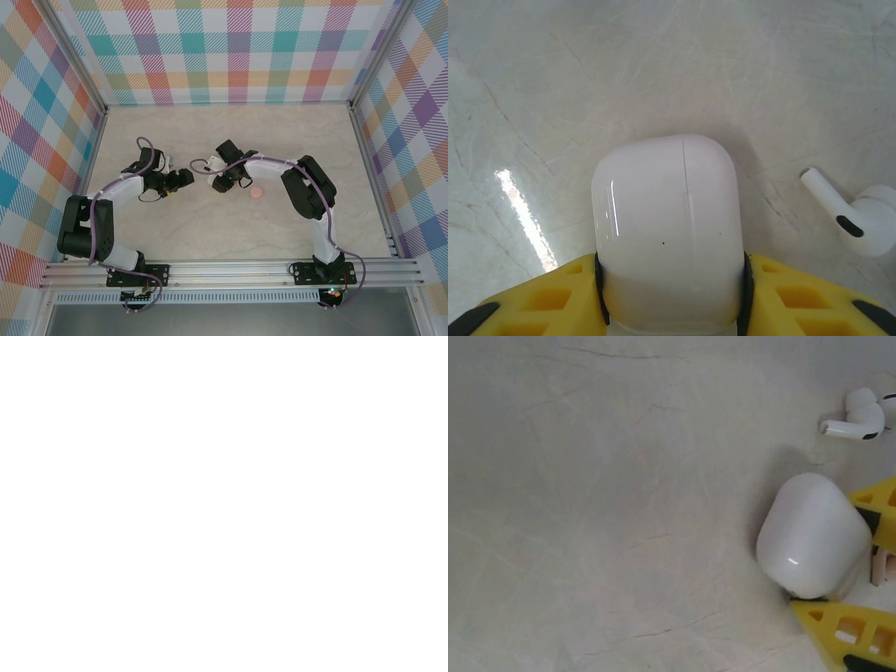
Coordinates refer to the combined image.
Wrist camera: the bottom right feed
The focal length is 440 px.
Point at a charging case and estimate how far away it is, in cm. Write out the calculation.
Pixel: (814, 535)
Endpoints: (782, 586), (843, 493)
Span in the image = √((843 − 782)² + (586 − 493)²) = 111 px
Real span ≈ 4.3 cm
Distance = focal length × real span ÷ span in the image = 440 × 4.3 ÷ 111 = 17.0 cm
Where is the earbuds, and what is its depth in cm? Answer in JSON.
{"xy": [875, 411], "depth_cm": 18.7}
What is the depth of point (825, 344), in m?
0.180
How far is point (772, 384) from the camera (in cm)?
16.6
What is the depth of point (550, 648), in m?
0.132
